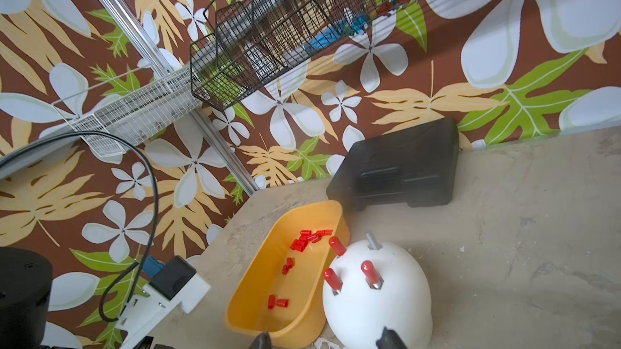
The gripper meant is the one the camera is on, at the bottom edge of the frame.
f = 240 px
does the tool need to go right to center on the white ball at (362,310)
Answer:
yes
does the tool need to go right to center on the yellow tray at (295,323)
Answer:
no
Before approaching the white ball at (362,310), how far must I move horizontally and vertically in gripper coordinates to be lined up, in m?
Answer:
Move 0.034 meters right and 0.088 meters down.
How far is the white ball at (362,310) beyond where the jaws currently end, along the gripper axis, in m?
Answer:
0.096 meters along the approach axis.
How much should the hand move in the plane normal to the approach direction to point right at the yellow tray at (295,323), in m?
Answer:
You'd move 0.037 meters left and 0.160 meters down.
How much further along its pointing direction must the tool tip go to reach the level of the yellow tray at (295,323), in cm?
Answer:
Close to 14.2 centimeters.
